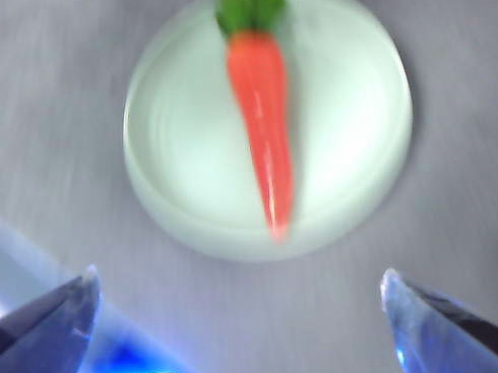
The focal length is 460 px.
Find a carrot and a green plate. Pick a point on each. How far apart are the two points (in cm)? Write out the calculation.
Carrot: pixel (250, 8), depth ≈ 32.0 cm
Green plate: pixel (350, 107), depth ≈ 32.2 cm
Gap in the image plane ≈ 9.8 cm
Depth gap = 32.2 − 32.0 = 0.2 cm
Total distance = √(gap in the image plane² + depth gap²) = √(9.8² + 0.2²) = 9.8 cm
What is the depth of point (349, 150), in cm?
31.5
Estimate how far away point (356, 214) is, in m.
0.308
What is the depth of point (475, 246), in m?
0.286
